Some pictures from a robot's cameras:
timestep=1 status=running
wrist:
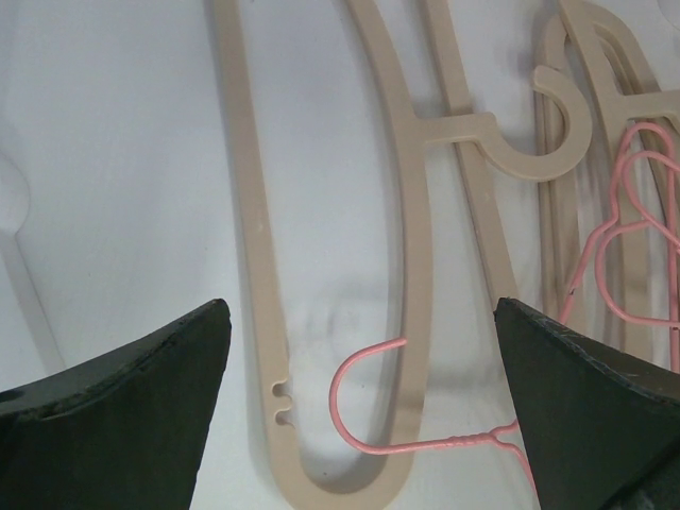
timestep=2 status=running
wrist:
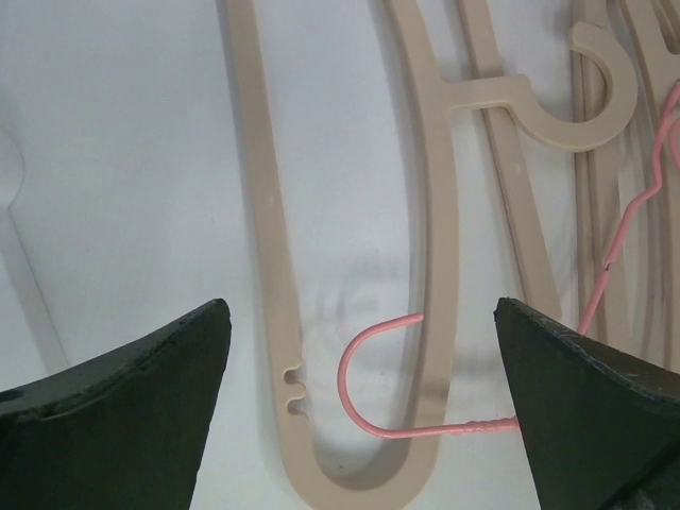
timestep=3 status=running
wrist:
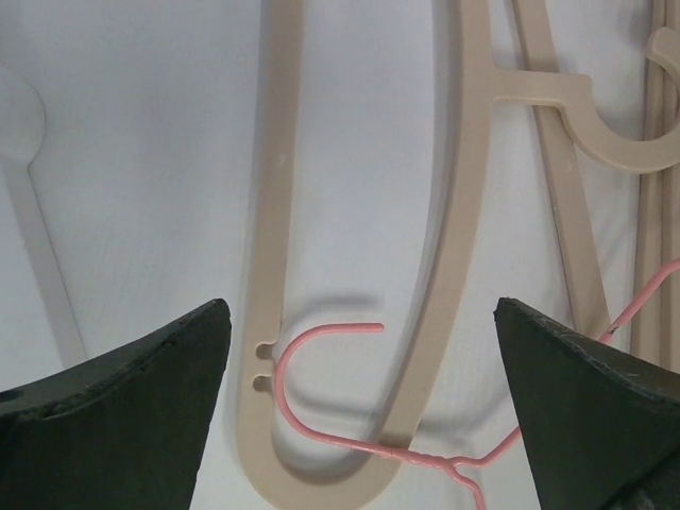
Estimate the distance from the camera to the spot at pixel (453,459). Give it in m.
approx. 0.214m
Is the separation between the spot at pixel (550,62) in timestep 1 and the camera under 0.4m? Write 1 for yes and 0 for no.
1
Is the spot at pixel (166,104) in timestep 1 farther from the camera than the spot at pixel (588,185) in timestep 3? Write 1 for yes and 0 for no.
1
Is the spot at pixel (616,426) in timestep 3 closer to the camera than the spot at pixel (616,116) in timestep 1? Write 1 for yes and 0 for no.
1
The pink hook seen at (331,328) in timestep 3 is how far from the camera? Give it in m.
approx. 0.224m
